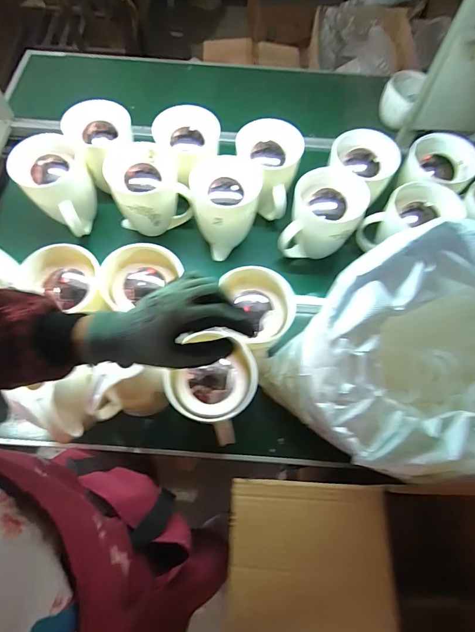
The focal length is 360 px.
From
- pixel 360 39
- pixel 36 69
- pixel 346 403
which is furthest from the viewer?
pixel 360 39

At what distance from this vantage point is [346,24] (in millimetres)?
1791

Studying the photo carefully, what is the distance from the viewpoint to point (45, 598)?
8.29 inches

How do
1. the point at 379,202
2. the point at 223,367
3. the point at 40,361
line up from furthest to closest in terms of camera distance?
the point at 379,202, the point at 223,367, the point at 40,361

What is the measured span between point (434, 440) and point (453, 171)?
739 mm

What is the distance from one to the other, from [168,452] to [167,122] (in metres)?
0.751

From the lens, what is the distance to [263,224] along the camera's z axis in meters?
1.001

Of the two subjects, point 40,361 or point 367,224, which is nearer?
point 40,361

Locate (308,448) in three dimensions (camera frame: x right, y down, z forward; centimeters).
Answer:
(14.1, 26.7, 72.6)

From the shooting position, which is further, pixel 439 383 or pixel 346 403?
pixel 439 383

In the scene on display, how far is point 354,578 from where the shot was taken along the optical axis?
442mm

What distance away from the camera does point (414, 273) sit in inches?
19.82

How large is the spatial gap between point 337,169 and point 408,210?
18.8 cm

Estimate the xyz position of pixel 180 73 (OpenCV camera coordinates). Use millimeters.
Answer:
(-199, -846, 1260)

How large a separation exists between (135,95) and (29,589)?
1.460 m

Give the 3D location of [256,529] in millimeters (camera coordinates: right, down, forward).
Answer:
(25, 285, 484)

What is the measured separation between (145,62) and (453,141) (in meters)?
1.028

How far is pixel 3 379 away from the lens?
0.365 m

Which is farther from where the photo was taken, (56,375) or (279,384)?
(279,384)

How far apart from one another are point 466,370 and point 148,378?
49.5 centimetres

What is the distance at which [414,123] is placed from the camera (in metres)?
1.043

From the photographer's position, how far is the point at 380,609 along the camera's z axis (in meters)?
0.421

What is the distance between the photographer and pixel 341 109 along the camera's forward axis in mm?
1308
